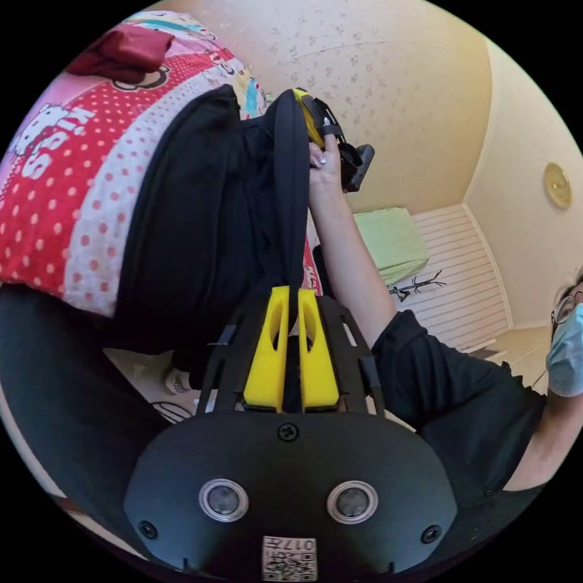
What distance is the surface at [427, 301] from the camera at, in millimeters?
Approximately 2013 millimeters.
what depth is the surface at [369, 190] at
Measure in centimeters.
Depth: 196.2 centimeters.
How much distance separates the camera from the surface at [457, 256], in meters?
Close to 1.896 meters.
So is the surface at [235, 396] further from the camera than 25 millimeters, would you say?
yep
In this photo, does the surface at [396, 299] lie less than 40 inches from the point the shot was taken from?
nope
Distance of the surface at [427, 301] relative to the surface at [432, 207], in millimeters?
roughly 1554 millimeters
